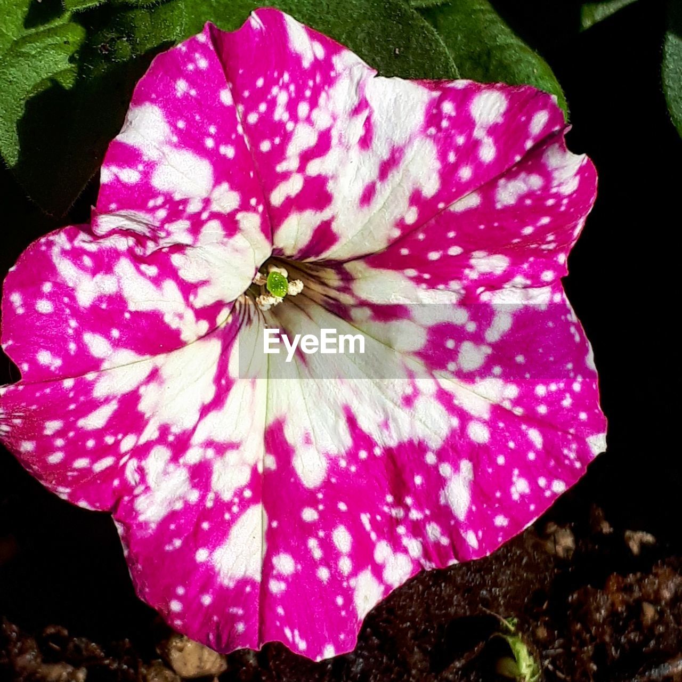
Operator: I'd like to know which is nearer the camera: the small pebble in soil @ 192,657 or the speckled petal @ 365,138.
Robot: The closer one is the speckled petal.
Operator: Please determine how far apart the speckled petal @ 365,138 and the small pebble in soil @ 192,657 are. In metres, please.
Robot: I get 0.088 metres.
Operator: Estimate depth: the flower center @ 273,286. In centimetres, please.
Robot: 16.7 centimetres.
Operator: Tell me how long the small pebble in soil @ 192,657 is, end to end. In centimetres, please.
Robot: Around 1.0 centimetres long.
